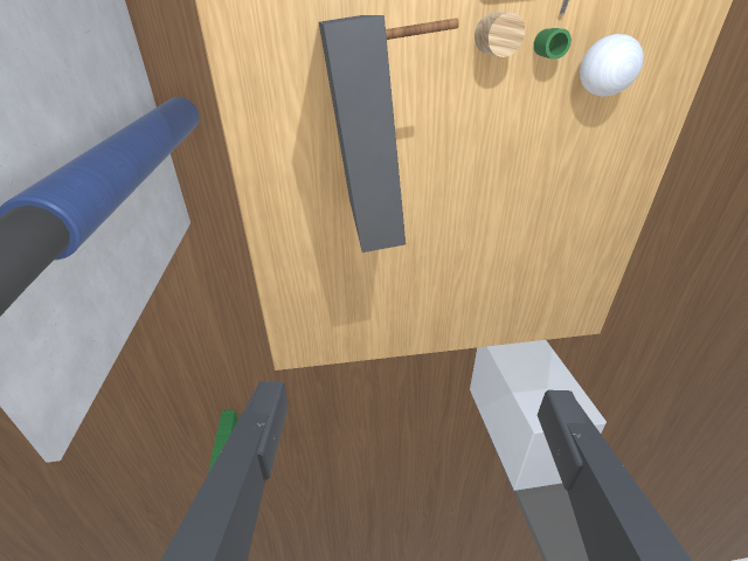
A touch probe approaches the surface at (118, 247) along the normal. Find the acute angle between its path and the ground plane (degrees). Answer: 0
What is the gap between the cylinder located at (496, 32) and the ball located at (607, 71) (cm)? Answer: 9.4
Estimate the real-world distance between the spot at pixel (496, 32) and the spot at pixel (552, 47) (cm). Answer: 10.3
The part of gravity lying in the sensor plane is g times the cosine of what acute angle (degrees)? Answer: 55
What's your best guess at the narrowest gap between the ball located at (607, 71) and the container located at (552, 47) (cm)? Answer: 2.9
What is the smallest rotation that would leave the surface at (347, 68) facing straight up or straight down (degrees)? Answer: 0
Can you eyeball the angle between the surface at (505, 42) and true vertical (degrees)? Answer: 90
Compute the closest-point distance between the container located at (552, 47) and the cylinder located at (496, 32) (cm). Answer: 3.4
